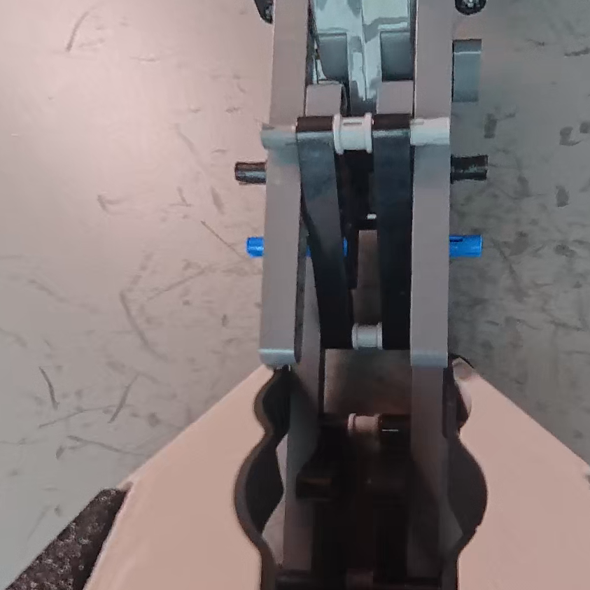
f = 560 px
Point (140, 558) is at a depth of 3.1 in.
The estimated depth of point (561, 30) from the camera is 7.3 in.
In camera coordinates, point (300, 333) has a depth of 5.0 in.
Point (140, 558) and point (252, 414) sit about 1.5 in from each other.
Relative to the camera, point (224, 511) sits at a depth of 3.4 in.
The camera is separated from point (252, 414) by 4.4 in.
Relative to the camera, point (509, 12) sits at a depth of 7.5 in.
